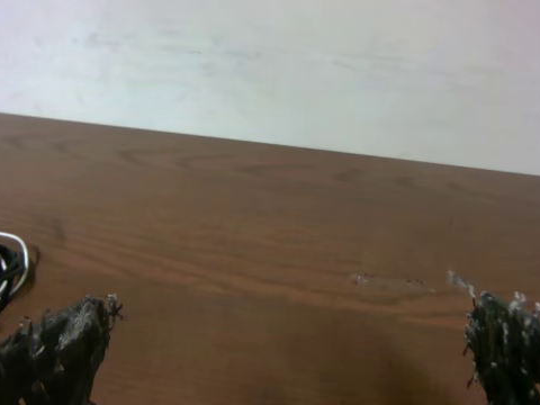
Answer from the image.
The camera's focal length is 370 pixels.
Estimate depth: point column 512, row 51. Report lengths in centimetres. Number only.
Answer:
48.8
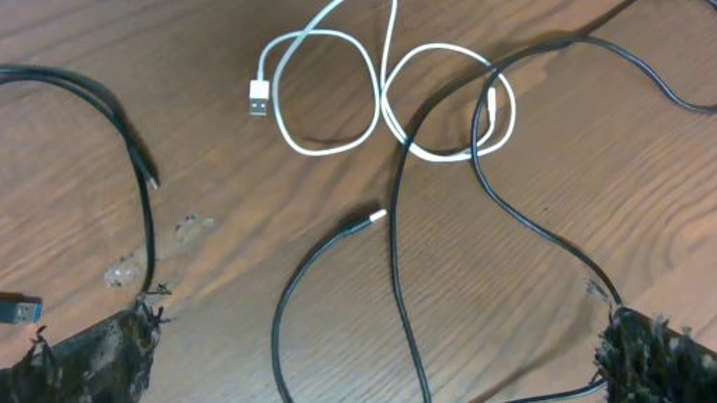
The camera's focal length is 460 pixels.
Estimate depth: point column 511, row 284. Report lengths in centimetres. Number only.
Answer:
33.9
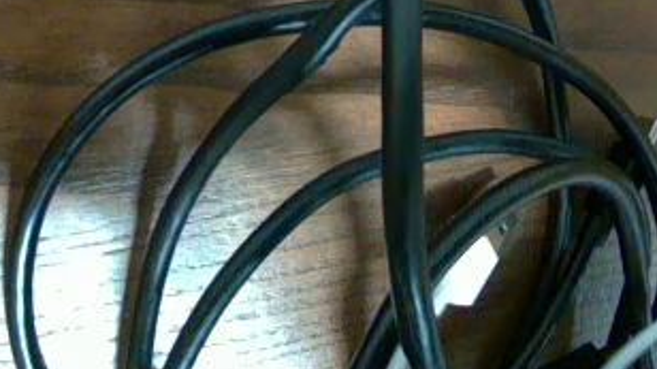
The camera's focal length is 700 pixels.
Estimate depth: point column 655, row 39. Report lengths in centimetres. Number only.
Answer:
16.3
